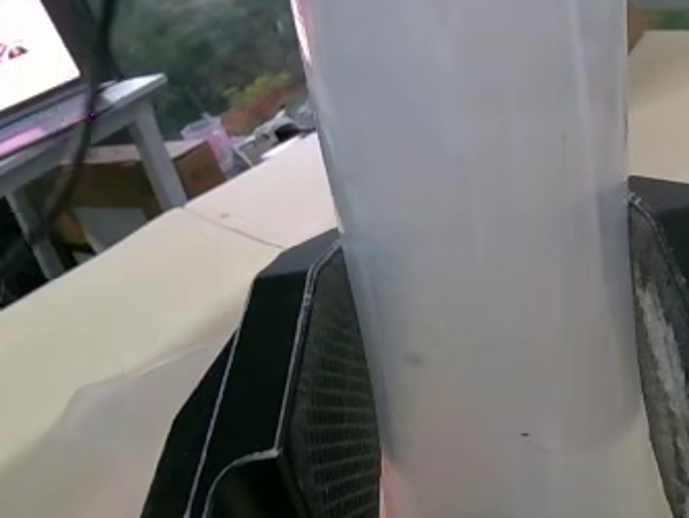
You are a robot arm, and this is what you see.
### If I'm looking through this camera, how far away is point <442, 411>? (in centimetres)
8.8

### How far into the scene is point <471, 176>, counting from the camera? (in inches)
3.1

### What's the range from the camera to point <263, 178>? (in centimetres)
73.4

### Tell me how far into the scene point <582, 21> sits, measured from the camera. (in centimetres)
7.5

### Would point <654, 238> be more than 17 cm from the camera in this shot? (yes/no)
No.

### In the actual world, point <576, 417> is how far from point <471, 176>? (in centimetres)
2.8

